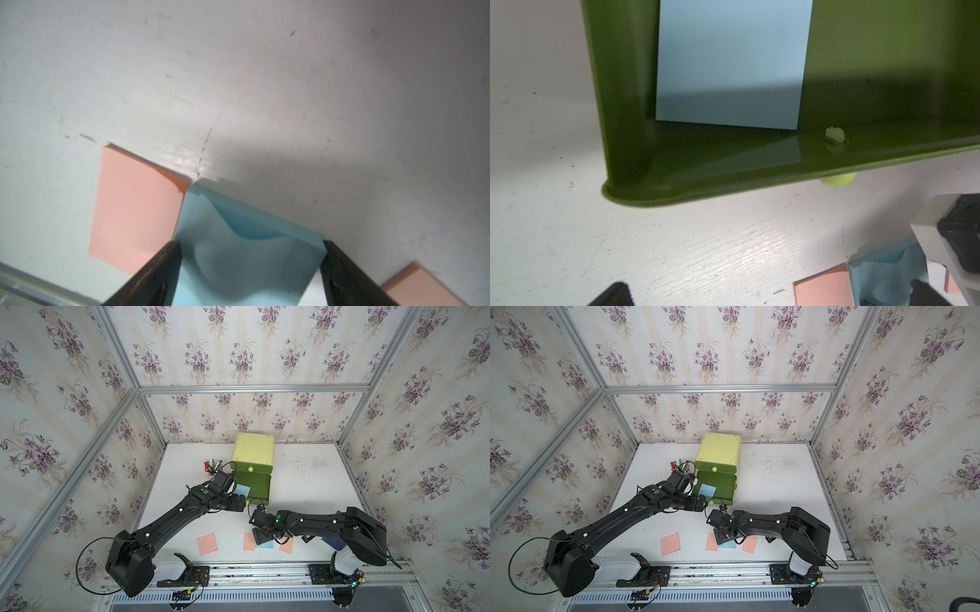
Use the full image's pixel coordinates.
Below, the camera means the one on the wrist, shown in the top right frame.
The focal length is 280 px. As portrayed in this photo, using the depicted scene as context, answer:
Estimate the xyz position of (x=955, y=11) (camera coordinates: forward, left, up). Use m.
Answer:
(0.144, -0.130, 0.078)

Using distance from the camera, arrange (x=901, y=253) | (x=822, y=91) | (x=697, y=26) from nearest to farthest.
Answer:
(x=697, y=26)
(x=822, y=91)
(x=901, y=253)

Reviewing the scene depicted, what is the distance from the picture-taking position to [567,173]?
8.06 inches

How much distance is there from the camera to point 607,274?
0.21m

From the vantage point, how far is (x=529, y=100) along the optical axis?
7.78 inches

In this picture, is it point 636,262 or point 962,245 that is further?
point 636,262

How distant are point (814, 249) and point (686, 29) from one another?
19.1 centimetres

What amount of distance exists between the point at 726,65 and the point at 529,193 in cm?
15.3

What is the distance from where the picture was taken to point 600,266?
0.696 feet

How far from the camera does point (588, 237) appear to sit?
0.21 metres

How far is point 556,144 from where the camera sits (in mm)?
202

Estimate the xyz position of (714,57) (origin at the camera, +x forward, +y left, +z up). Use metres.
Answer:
(0.140, 0.009, 0.044)

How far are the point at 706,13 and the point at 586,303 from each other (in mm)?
195

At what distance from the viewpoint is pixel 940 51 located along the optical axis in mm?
153

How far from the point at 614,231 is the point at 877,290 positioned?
226mm

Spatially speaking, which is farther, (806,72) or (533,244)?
(533,244)

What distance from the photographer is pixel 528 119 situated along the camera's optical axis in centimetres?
19.8
